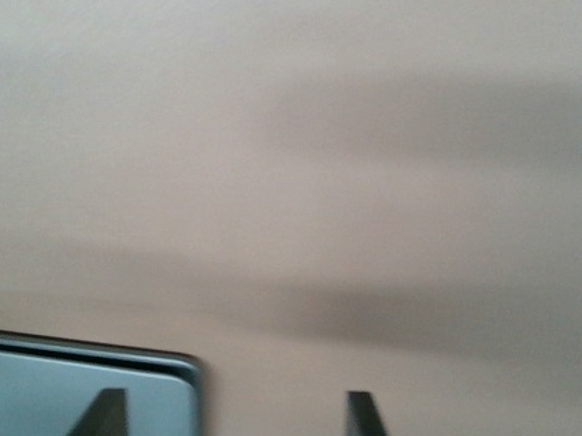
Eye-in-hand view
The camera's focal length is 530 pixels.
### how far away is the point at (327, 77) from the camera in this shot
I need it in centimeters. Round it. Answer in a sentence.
Looking through the camera, the point at (327, 77) is about 22 centimeters away.

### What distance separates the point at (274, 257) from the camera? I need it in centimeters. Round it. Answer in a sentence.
The point at (274, 257) lies at roughly 25 centimeters from the camera.

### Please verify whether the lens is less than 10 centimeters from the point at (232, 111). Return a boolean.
false

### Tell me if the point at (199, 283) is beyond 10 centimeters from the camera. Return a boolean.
true

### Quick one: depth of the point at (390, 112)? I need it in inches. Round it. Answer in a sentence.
Measured from the camera, the point at (390, 112) is 9 inches away.

